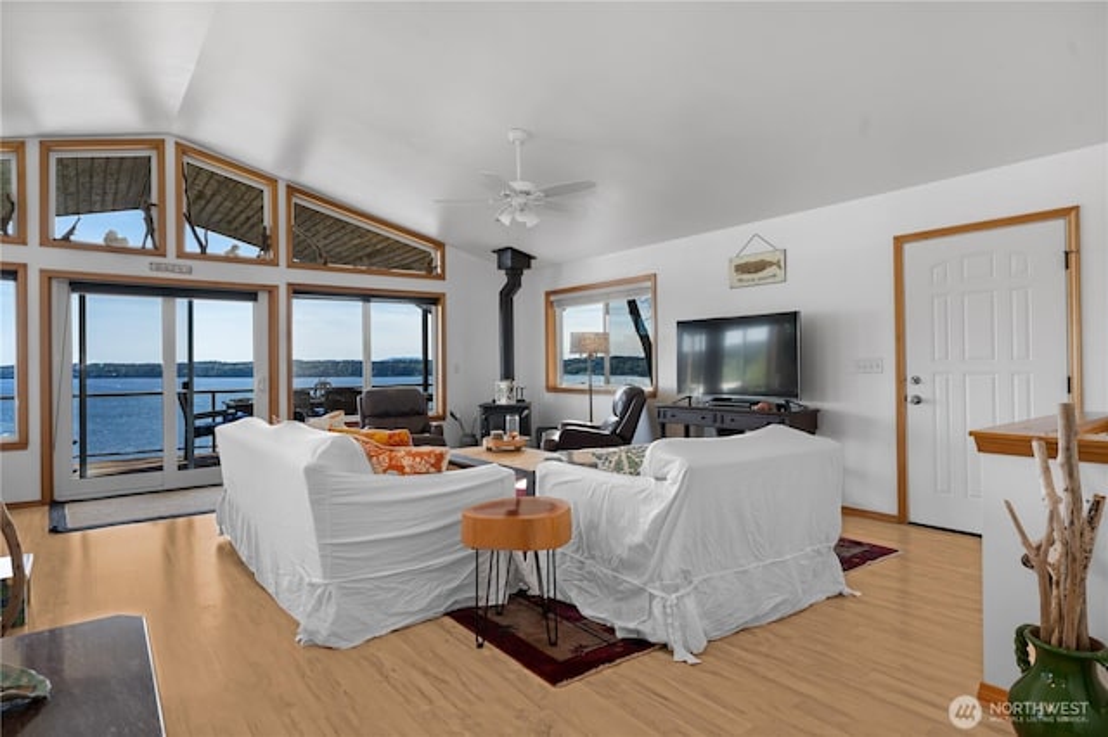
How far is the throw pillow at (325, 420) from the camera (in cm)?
384.5
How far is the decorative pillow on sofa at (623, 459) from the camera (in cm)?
307.4
